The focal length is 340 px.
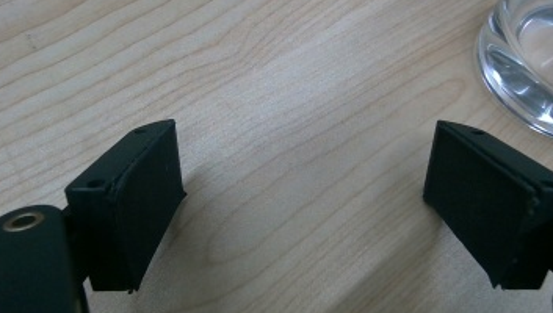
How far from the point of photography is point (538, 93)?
0.112m

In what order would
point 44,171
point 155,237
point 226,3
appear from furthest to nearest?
point 226,3 > point 44,171 > point 155,237

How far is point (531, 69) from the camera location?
0.367 ft

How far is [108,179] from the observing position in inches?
2.62

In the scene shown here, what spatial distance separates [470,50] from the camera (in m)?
0.127

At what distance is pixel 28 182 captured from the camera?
0.349 ft

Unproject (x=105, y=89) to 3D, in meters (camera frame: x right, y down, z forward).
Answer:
(-0.060, -0.023, 0.120)

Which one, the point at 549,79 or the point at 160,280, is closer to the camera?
the point at 160,280

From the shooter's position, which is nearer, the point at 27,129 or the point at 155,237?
the point at 155,237

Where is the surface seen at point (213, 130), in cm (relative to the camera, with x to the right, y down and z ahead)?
(-2.1, -0.9, 11.4)

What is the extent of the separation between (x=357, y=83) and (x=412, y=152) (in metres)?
0.031

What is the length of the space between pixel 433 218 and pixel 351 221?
25 mm

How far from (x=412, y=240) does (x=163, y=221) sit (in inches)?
2.77

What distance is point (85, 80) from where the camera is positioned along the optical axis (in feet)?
0.398

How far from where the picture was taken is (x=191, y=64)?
0.407 feet

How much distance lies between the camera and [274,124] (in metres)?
0.114

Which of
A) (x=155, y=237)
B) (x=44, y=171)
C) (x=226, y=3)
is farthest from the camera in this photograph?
(x=226, y=3)

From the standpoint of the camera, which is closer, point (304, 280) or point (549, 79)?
point (304, 280)

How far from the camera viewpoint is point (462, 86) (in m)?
0.121

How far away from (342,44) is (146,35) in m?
0.074

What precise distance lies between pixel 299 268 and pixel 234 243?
0.020 metres

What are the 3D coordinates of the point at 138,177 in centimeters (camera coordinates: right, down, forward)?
(-2.9, 0.5, 7.3)

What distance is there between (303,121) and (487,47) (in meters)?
0.074
